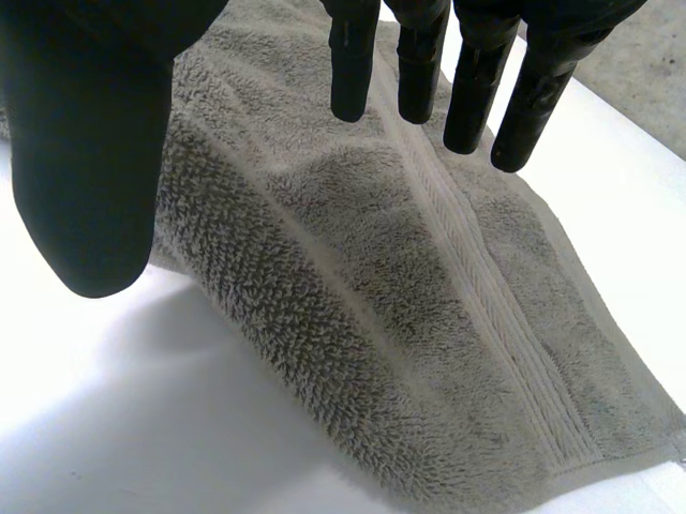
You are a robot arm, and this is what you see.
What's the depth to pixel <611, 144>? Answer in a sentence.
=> That's 50.0 centimetres.
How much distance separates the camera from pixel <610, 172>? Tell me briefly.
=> Estimated at 45.5 centimetres.
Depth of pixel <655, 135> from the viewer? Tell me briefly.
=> Roughly 57.7 centimetres.
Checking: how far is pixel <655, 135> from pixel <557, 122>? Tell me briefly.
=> About 20.8 centimetres apart.
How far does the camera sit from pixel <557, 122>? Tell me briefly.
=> Depth: 48.2 centimetres.
